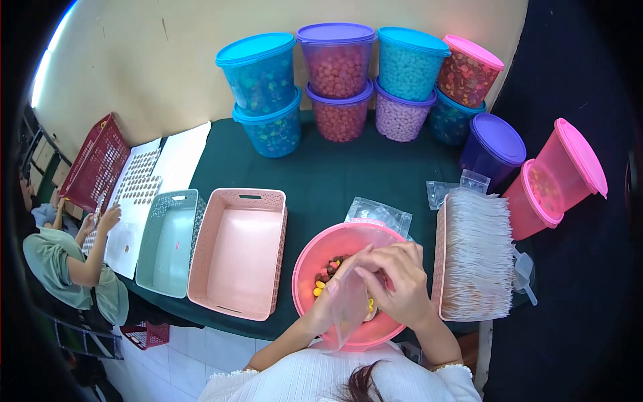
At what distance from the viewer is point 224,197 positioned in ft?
1.798

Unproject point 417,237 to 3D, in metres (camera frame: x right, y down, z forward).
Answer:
(0.245, 0.116, 0.508)

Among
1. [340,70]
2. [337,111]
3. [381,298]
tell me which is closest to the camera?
[381,298]

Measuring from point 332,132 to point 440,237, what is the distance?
1.494 feet

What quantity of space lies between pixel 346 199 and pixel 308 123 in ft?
1.238

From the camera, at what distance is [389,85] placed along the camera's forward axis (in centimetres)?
51.7

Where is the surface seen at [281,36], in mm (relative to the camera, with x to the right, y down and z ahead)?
(-116, -407, 404)

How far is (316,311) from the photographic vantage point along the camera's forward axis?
195mm

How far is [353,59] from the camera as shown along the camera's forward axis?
0.444 meters

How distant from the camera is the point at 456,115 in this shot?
0.534 m

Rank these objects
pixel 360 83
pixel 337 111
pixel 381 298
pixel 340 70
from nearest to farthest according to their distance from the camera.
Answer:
pixel 381 298
pixel 340 70
pixel 360 83
pixel 337 111

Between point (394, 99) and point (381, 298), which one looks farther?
point (394, 99)

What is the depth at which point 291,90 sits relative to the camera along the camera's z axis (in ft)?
1.643

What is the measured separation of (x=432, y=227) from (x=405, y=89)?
15.38 inches

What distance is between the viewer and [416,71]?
431mm

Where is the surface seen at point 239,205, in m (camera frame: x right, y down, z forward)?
(-0.260, 0.034, 0.572)

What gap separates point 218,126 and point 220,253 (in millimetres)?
569

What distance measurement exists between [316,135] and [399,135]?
11.69 inches

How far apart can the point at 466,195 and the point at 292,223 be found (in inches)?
18.35

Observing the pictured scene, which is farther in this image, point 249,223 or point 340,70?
point 249,223

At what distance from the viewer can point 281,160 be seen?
26.39 inches

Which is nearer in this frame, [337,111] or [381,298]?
[381,298]

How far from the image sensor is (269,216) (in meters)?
0.548
